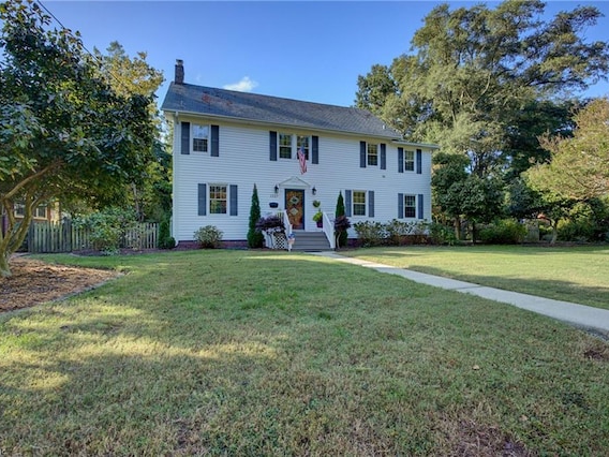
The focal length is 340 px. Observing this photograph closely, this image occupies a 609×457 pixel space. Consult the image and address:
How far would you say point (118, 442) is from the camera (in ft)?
5.65

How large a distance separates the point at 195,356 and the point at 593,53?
3109 centimetres

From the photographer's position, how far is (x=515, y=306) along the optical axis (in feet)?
13.9

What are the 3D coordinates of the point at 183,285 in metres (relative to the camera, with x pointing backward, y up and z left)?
(-5.23, -0.88, 1.85)

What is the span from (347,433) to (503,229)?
19.7 metres

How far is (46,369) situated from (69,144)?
318cm

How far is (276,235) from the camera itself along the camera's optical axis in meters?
13.4

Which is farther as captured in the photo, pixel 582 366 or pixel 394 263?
pixel 394 263

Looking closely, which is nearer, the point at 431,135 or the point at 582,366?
the point at 582,366

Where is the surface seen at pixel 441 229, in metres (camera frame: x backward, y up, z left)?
(-16.76, -0.03, -6.88)

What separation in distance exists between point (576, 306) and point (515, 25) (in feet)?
85.6

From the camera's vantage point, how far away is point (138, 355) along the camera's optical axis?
267cm

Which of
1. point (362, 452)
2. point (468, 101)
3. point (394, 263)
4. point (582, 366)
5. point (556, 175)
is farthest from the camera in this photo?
point (468, 101)

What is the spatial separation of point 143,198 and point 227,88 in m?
8.03

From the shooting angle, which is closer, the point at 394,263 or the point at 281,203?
the point at 394,263

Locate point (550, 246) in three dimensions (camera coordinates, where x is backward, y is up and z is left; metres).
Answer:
(-16.11, -0.86, -12.00)

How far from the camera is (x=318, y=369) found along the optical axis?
8.05ft

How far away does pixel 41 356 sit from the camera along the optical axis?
8.68ft

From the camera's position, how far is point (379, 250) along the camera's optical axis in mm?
12858

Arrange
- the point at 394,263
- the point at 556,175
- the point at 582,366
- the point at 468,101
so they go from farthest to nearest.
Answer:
1. the point at 468,101
2. the point at 556,175
3. the point at 394,263
4. the point at 582,366

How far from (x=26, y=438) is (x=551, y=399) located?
3.01 m

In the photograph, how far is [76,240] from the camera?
38.8 ft

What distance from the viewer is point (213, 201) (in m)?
14.2
